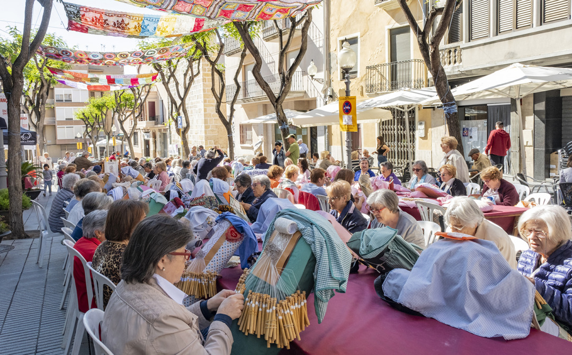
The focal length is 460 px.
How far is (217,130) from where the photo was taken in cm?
3425

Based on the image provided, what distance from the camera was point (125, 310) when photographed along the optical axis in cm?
195

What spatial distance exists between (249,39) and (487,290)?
10.8 metres

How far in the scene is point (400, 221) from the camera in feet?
12.6

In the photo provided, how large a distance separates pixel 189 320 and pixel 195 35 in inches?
631

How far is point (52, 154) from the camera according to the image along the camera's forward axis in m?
66.9

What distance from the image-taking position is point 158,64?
2197cm

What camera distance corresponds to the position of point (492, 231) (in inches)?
136

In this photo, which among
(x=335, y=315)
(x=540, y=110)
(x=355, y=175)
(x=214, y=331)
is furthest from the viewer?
(x=540, y=110)

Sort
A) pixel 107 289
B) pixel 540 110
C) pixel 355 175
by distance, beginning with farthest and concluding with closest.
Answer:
pixel 540 110
pixel 355 175
pixel 107 289

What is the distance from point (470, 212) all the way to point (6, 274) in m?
6.06

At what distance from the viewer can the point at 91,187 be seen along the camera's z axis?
5.85m

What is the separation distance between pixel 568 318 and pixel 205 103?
3236cm

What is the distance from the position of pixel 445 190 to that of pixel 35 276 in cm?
581

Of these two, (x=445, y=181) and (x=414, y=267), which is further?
(x=445, y=181)

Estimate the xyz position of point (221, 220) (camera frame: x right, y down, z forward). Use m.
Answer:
(-0.47, 0.32, 3.33)

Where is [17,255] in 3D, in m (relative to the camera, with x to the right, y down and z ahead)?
(-4.26, 1.24, 7.27)

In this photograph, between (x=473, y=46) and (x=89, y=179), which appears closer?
(x=89, y=179)

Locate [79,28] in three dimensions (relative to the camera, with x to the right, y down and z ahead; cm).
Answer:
(-395, -286, 879)

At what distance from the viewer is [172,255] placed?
215cm

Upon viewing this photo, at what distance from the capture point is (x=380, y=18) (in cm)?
1878

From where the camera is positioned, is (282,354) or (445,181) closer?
(282,354)

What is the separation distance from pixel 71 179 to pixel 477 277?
666cm
